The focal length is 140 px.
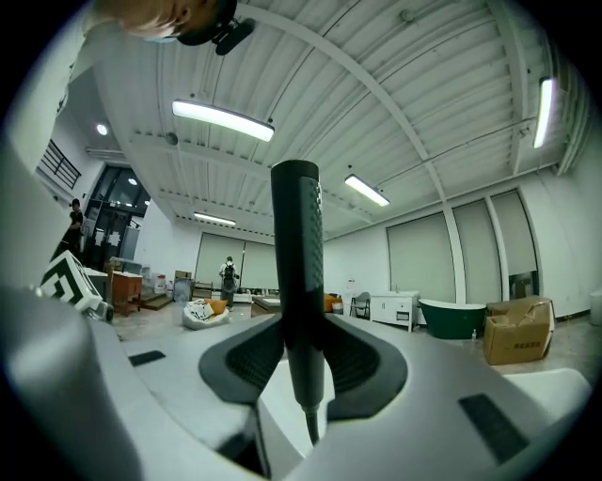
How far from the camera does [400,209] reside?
3.25 m

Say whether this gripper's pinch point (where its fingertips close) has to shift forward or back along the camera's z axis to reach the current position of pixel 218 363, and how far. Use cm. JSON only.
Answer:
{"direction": "back", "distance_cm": 4.4}

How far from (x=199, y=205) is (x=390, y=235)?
537.3cm

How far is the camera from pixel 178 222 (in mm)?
4142

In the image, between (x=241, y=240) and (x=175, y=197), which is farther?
(x=241, y=240)

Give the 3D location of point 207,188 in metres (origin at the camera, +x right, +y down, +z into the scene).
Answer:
(-2.269, -1.292, 2.864)

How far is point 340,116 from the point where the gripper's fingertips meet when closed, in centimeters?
209.3

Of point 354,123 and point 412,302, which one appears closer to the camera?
point 354,123

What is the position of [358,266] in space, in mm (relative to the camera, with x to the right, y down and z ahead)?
(1750, 743, 4307)

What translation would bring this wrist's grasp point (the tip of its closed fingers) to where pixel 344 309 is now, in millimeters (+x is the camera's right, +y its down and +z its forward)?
(1237, 1943, 3835)

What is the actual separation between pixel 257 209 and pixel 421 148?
12.965 feet

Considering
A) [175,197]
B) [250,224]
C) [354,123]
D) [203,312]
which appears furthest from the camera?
[250,224]

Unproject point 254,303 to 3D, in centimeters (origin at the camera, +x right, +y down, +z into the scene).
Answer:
(-76.0, 94.6, 203.9)

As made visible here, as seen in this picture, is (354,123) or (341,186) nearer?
(354,123)

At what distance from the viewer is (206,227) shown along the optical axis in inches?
189.81

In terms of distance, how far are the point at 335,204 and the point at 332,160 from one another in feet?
3.75

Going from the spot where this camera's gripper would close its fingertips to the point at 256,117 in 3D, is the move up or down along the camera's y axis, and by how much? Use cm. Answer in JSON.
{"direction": "up", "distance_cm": 165.4}

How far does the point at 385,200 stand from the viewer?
99.60 inches

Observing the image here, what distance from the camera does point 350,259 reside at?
15.232 feet

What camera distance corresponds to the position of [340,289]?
184.25 inches

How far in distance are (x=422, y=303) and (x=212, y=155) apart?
4455 millimetres

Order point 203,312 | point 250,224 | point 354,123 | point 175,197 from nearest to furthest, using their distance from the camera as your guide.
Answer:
point 354,123 < point 203,312 < point 175,197 < point 250,224

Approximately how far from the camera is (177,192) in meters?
2.89

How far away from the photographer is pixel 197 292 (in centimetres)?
415.8

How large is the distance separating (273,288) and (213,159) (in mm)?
5251

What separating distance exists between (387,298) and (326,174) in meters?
2.92

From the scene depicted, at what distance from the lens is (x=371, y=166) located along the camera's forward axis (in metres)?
2.17
